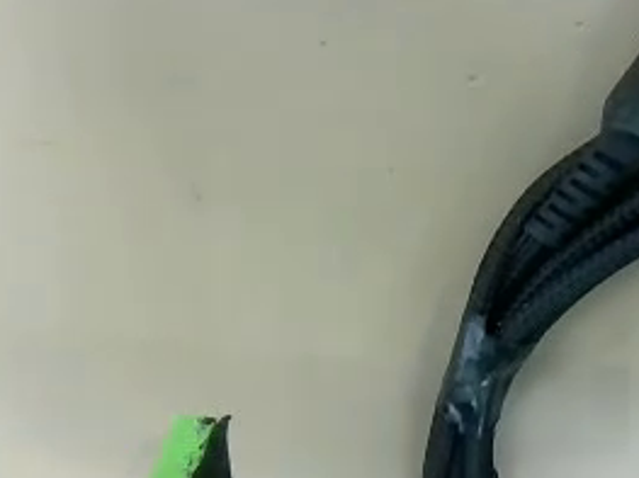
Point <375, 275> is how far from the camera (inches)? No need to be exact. around 6 in
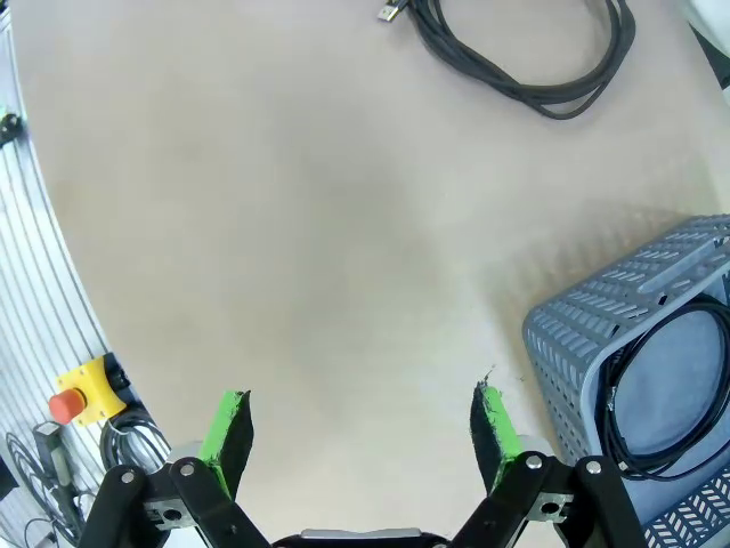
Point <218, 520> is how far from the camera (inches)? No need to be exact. around 3 in
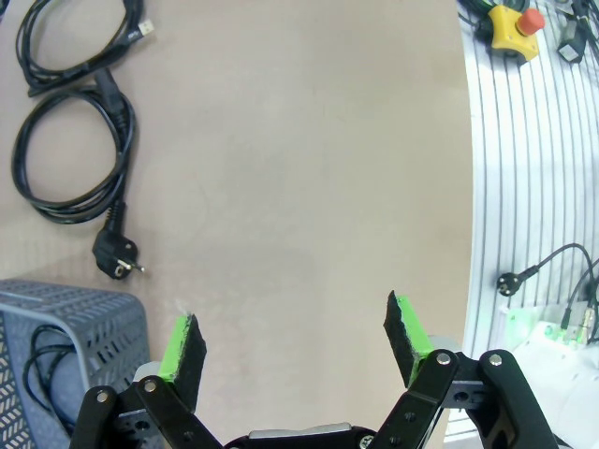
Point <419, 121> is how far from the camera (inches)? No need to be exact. around 12 in
